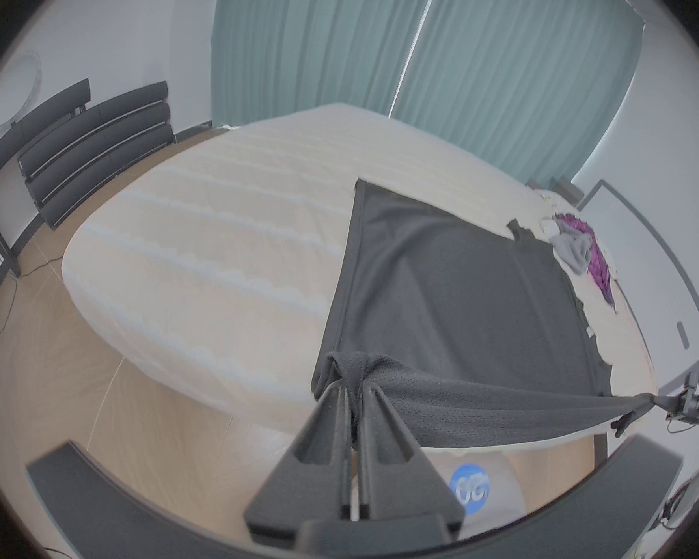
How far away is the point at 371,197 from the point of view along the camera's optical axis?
307 millimetres

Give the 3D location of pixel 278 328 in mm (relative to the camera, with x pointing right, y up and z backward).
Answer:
(-61, -42, -167)

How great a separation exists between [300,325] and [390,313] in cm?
8.3

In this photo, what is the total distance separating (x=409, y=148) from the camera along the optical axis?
61.2 cm

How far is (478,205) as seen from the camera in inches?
17.98

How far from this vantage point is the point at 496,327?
0.668 feet

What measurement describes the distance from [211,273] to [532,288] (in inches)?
17.87

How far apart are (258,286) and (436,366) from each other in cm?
17.5

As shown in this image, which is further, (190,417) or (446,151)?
(446,151)

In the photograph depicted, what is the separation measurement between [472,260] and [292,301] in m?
0.256

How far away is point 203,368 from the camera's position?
143 mm

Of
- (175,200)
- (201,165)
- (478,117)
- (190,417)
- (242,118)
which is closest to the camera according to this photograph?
(175,200)

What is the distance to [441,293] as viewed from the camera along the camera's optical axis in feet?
0.725

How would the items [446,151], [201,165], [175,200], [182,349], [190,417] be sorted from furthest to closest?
[446,151] > [190,417] > [201,165] > [175,200] > [182,349]

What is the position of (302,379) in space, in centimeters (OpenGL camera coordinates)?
(-3.8, -7.9, -15.0)

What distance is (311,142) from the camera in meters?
0.441

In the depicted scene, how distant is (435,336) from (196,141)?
7.112 ft

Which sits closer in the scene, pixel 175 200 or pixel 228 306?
pixel 228 306

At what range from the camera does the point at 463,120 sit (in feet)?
3.701

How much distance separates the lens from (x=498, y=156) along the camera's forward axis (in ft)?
4.017

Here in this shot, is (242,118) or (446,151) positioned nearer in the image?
(446,151)

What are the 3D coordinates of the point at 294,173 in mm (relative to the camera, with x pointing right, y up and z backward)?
(-97, 185, -327)

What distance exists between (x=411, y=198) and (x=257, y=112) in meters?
1.968
